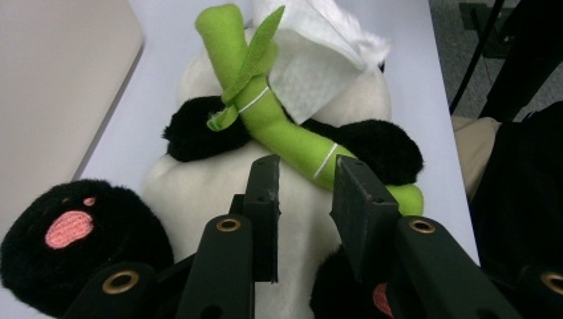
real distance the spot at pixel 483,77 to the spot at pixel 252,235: 1363 mm
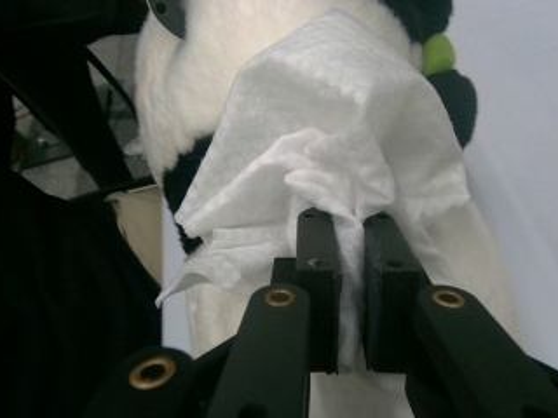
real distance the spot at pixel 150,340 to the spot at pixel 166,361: 314 mm
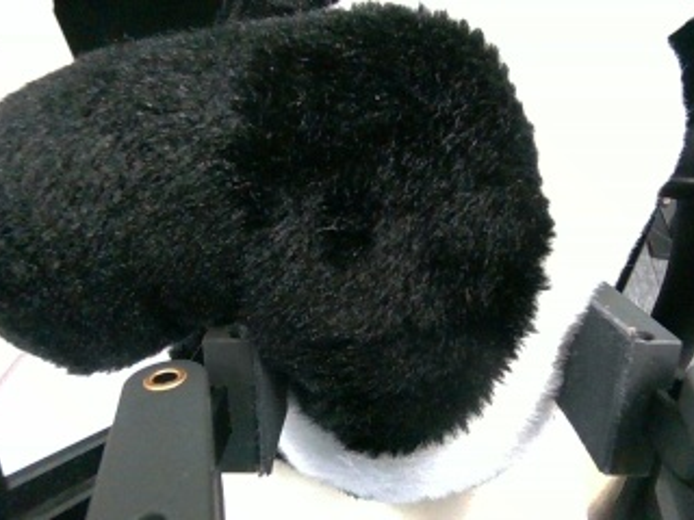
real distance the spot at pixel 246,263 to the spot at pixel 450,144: 34 mm
